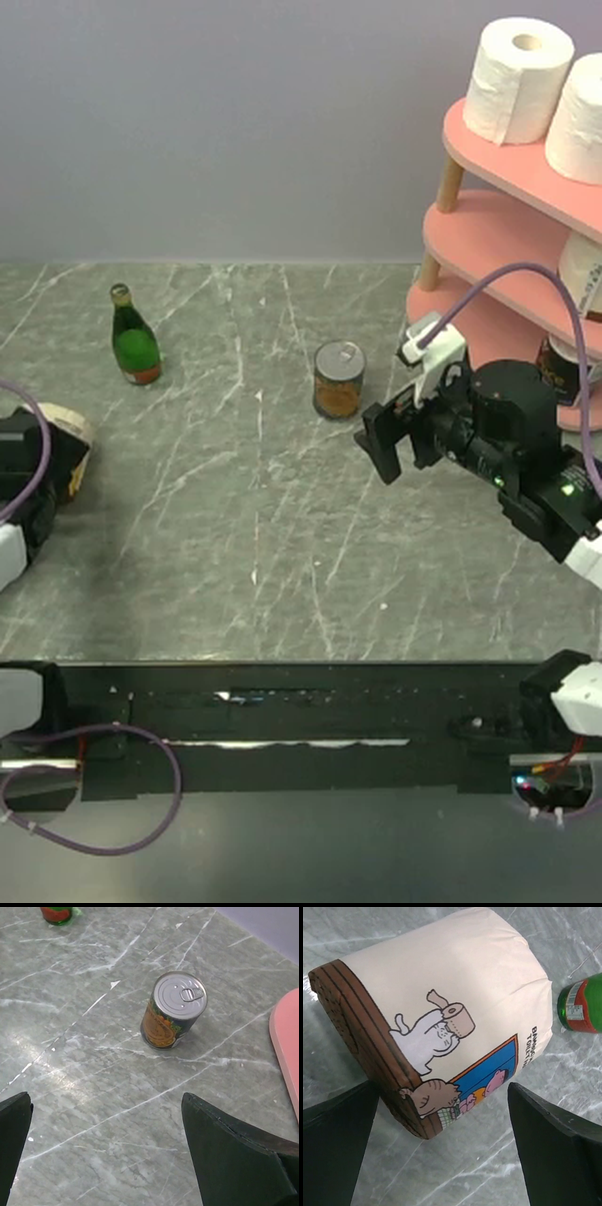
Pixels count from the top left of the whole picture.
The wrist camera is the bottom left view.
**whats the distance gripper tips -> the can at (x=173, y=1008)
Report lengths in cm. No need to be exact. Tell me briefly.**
About 23 centimetres straight-line.

